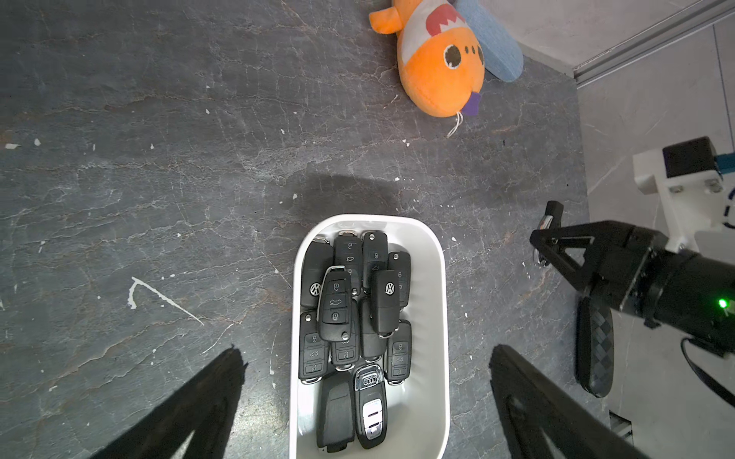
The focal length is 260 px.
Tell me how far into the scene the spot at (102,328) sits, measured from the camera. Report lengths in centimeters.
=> Roughly 20.9 centimeters.
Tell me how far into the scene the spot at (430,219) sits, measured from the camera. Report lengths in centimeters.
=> Roughly 36.5 centimeters.
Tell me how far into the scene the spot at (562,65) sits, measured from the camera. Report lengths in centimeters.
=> Roughly 56.9 centimeters.
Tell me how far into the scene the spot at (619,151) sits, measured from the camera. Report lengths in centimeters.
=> Roughly 55.4 centimeters.
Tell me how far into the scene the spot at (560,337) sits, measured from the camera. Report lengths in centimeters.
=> Roughly 46.8 centimeters.
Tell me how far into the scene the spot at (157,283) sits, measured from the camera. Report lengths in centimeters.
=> Roughly 22.7 centimeters.
